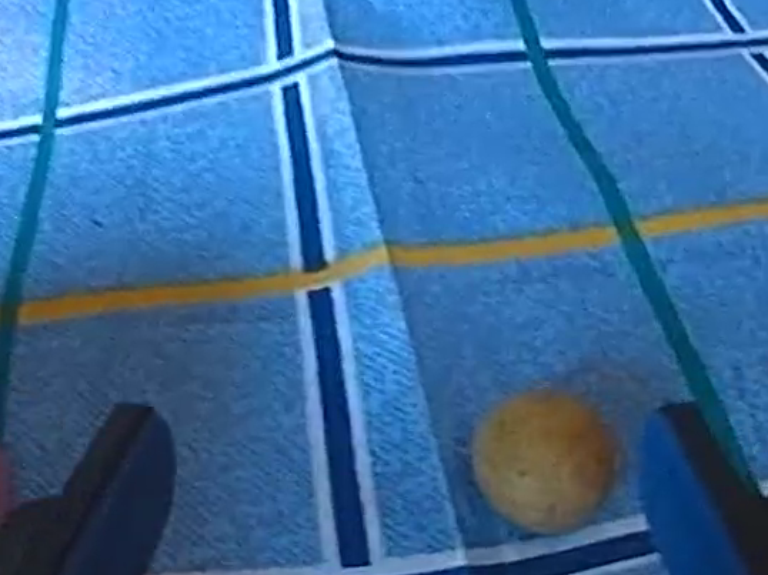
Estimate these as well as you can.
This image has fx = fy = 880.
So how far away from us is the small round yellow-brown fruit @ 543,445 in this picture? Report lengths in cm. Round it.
15 cm.
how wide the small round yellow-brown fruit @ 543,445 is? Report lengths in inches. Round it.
1 in.
